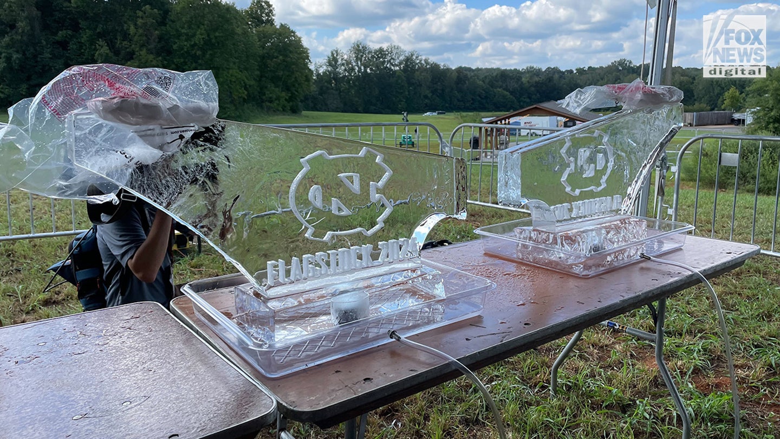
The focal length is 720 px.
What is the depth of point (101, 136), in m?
1.733
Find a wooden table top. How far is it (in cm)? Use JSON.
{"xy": [485, 334], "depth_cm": 201.0}
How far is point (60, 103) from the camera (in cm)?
174.5
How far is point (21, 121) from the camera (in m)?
1.752
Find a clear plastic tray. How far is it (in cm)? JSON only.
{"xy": [322, 322], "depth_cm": 196.8}
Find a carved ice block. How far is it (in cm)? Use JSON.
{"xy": [285, 188], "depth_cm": 196.5}
